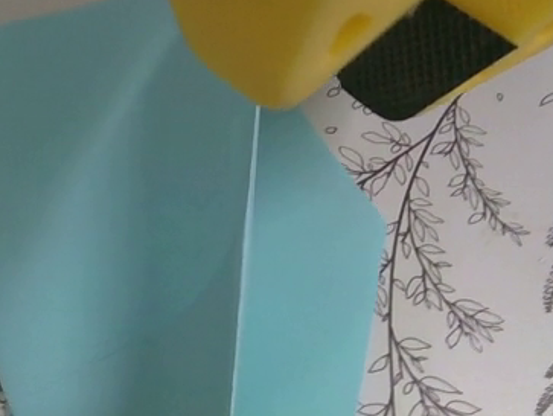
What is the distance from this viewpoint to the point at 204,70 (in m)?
0.16

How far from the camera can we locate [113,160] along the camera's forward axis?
14.2 centimetres

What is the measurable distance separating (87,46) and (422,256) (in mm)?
103

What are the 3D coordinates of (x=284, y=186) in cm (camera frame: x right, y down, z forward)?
(0.1, -0.5, 14.8)

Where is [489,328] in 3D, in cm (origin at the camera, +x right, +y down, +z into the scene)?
(4.9, 2.8, 14.0)

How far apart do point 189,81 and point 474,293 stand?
8.8cm

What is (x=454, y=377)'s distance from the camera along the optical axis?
5.19 inches

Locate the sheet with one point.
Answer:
[101, 249]

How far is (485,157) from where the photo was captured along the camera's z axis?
167 millimetres

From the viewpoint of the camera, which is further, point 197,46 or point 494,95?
point 494,95

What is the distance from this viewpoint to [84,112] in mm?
148

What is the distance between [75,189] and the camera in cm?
13.6

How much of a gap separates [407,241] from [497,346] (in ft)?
0.10

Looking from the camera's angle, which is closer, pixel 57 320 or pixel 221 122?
pixel 57 320

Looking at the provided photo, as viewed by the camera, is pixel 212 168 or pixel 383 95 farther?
pixel 212 168

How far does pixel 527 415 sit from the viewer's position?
0.428 ft

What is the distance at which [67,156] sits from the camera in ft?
0.46

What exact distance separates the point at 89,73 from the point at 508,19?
104 millimetres
